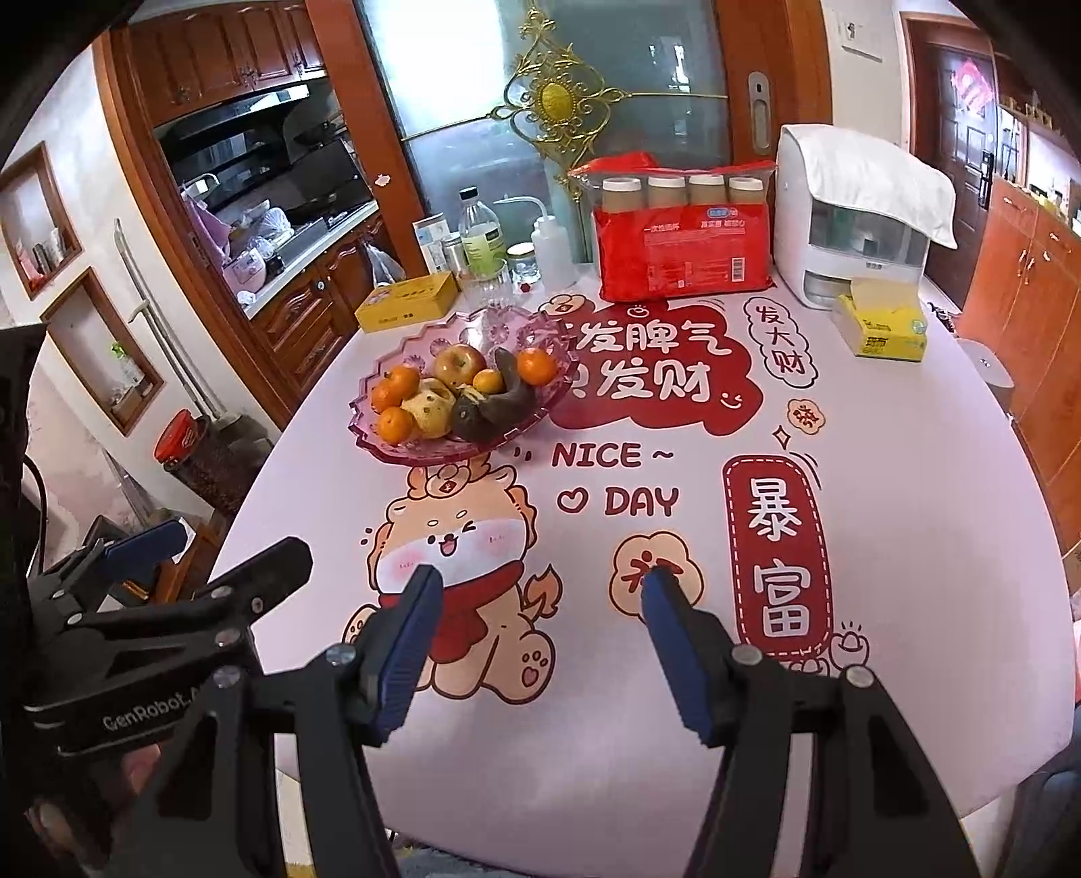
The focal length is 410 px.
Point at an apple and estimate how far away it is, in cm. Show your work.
Location: (456, 367)
Edges: (443, 382), (474, 348)
Size in pixels = sqrt((474 - 443)^2 + (382 - 348)^2) = 46 px
True size ≈ 5.7 cm
Depth = focal length * true size / size in pixels = 410 * 5.7 / 46 = 50.8 cm
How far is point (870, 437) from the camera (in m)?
0.364
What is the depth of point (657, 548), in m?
0.349
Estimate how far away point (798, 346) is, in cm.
47.6
